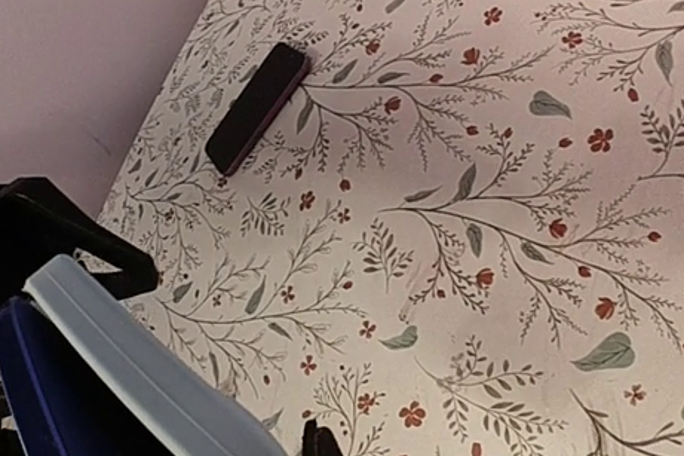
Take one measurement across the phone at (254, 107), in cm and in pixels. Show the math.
Actual size ≈ 14.4 cm
Edges: (214, 164), (296, 51)
Size in the image = √((296 - 214)² + (164 - 51)²) = 140 px
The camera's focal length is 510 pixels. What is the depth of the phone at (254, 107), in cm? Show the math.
Distance from the camera = focal length × actual size / size in the image = 510 × 14.4 / 140 = 52.5 cm
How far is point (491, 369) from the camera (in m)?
0.257
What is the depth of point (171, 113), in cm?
66.7
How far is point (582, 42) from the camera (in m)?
0.288
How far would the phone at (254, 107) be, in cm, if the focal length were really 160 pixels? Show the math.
Distance from the camera = focal length × actual size / size in the image = 160 × 14.4 / 140 = 16.5 cm
